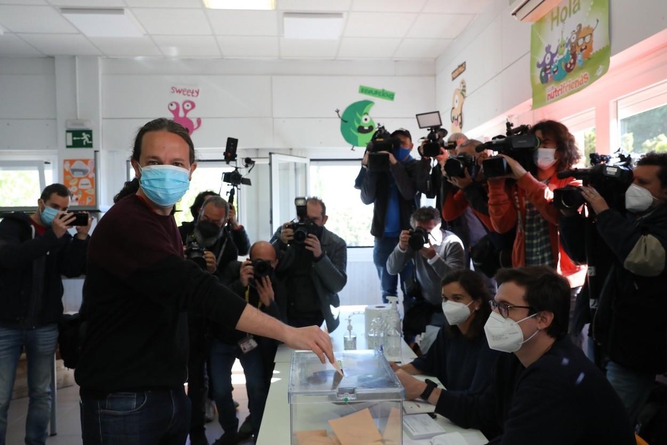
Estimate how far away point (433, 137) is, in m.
3.10
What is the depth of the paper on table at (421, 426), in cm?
154.1
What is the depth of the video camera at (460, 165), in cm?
256.6
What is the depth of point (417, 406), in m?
1.69
